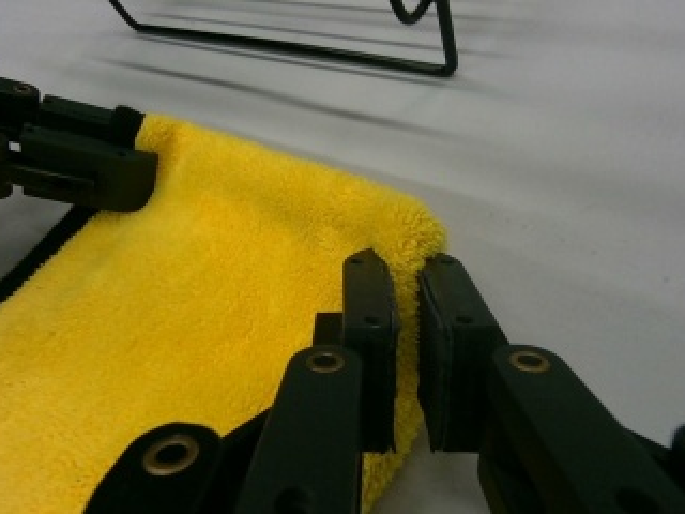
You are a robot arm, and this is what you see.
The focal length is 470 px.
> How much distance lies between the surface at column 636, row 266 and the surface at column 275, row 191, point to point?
0.097 m.
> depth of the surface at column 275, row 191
0.130 m.
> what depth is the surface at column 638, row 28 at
0.151 m.
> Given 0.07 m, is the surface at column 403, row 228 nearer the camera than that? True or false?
False.
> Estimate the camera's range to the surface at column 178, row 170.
0.166 m.
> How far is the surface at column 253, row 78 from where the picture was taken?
0.207 m.
